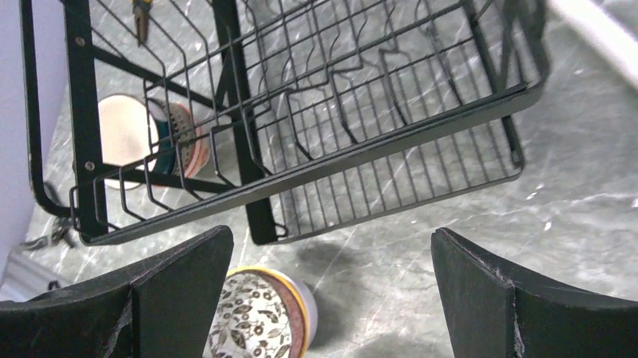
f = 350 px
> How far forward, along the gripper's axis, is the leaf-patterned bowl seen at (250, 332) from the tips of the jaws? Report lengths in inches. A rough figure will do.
Looks like 2 in.
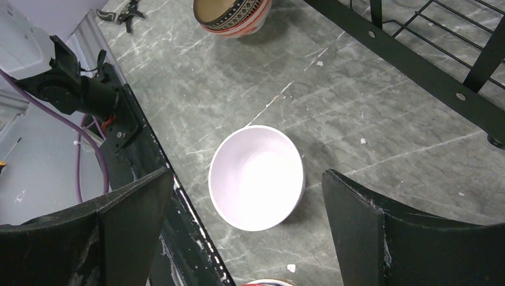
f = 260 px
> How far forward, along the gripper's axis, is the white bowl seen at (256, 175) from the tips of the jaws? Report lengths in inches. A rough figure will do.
Looks like 4 in.
